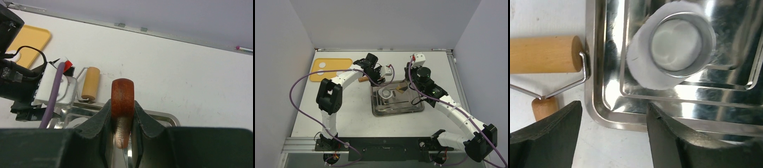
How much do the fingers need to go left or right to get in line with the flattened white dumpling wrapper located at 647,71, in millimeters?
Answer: 37 millimeters to the right
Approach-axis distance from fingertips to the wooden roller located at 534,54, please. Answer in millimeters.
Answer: 57 millimeters
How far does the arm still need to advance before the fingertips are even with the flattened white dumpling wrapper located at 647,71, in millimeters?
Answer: 67 millimeters
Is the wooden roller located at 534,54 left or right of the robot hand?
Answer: Left
